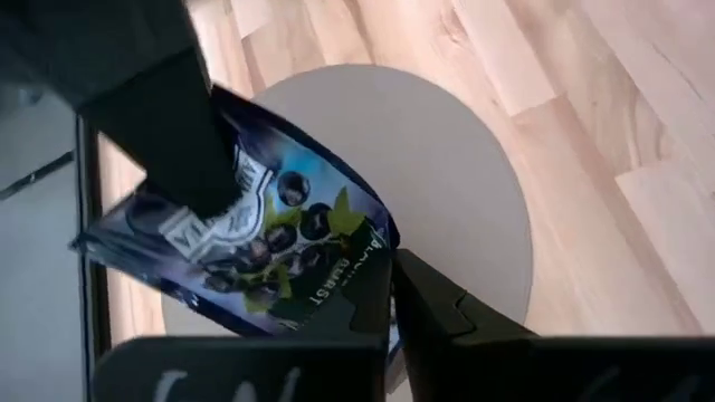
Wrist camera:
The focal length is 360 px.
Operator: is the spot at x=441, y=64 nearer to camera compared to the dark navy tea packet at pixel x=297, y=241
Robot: no
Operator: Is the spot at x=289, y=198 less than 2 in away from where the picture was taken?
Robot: no
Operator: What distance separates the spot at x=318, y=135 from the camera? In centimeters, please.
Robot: 36.6 cm
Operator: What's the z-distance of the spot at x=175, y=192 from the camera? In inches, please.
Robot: 3.6 in
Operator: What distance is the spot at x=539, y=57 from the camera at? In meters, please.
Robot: 0.309 m
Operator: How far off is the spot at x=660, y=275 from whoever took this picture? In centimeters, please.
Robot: 24.8 cm
